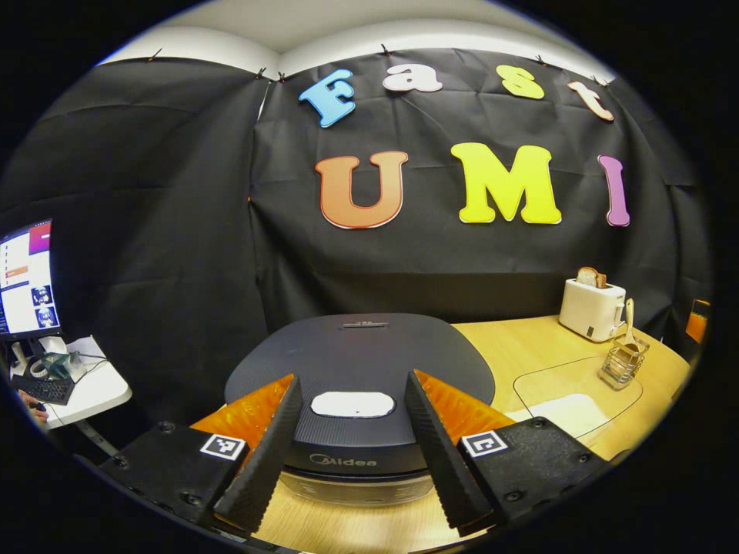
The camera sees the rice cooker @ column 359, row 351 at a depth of 19cm.
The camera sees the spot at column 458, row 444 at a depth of 6cm.
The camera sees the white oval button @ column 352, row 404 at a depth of 12cm.
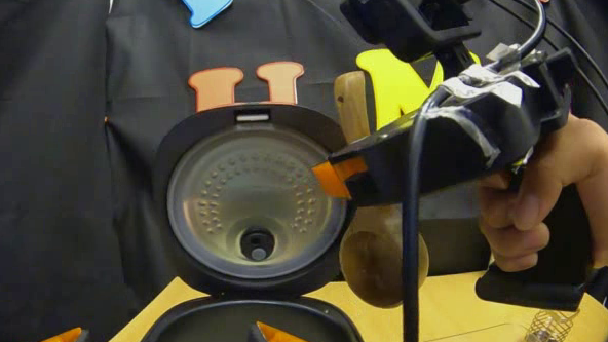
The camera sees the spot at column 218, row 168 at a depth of 30cm.
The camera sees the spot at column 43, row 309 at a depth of 57cm.
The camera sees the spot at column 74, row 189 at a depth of 69cm.
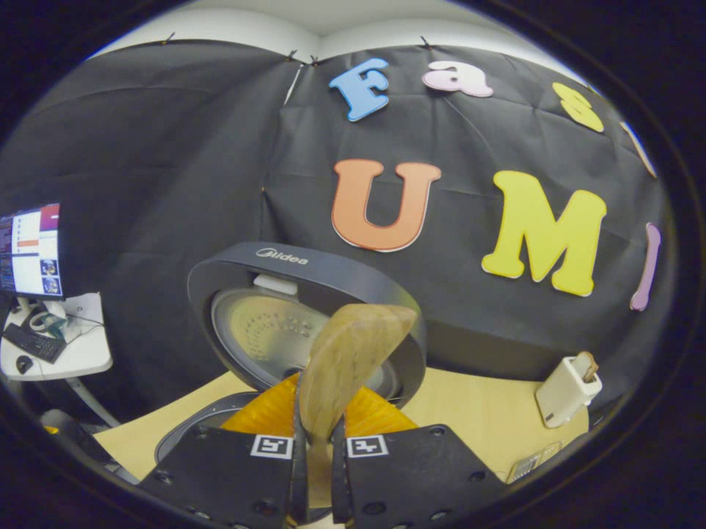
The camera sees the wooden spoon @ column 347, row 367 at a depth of 8cm.
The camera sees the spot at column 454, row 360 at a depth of 62cm.
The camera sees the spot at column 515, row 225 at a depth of 52cm.
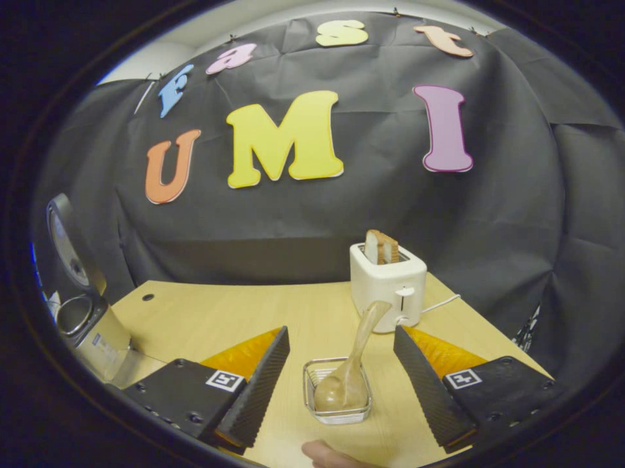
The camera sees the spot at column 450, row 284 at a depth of 55cm.
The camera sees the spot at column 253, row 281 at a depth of 68cm.
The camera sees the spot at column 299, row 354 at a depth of 34cm.
